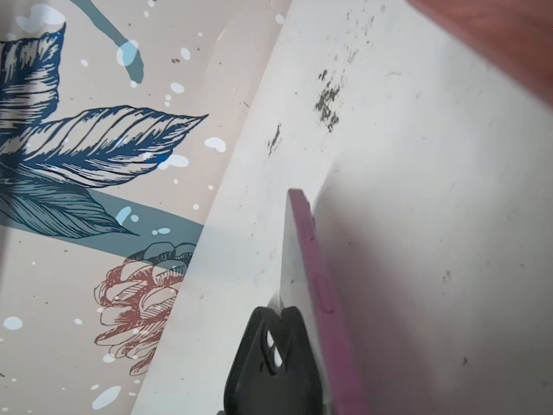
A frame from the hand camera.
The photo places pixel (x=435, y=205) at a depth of 5 inches.
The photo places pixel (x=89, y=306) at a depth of 22 inches.
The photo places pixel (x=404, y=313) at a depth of 5 inches.
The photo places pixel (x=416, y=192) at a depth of 5 inches.
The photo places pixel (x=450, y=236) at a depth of 5 inches.
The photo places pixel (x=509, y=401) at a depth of 3 inches.
